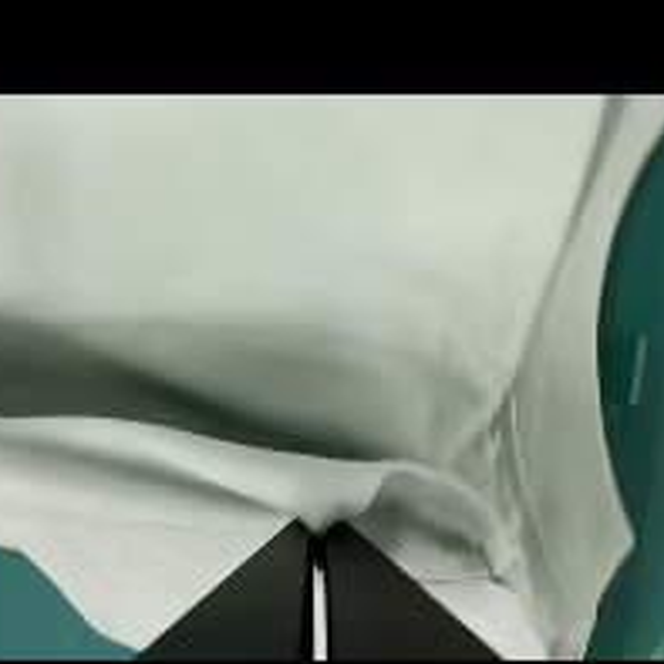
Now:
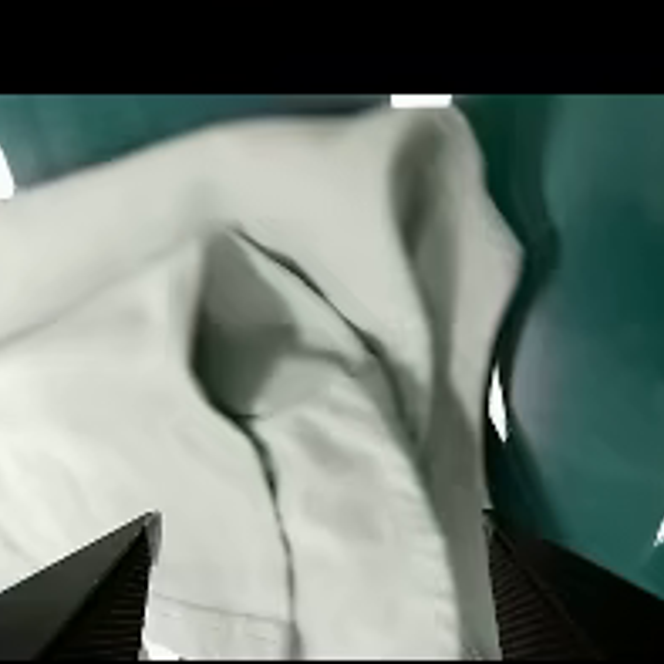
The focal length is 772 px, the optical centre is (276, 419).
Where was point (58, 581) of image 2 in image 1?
on the gripper
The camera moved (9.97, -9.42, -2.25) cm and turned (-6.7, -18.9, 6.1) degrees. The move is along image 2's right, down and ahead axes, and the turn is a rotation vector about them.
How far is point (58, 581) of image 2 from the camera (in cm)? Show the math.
In image 1: it moves with the camera, so can't triangulate
Depth ~ 13.2 cm
